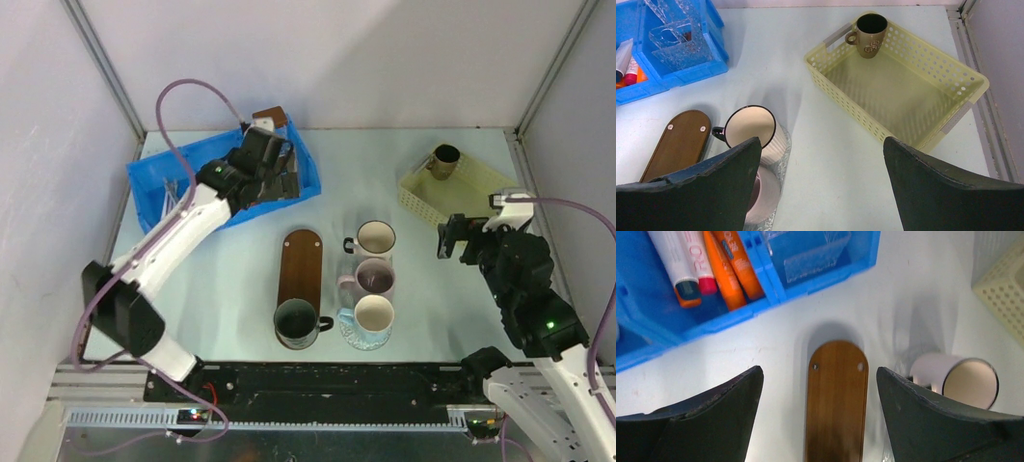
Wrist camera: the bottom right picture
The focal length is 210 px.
Robot, how far are your fingertips from the brown wooden tray at <836, 399>? Reply in plain English.
The gap between the jaw tips and the brown wooden tray at <836, 399> is about 0.211 m.
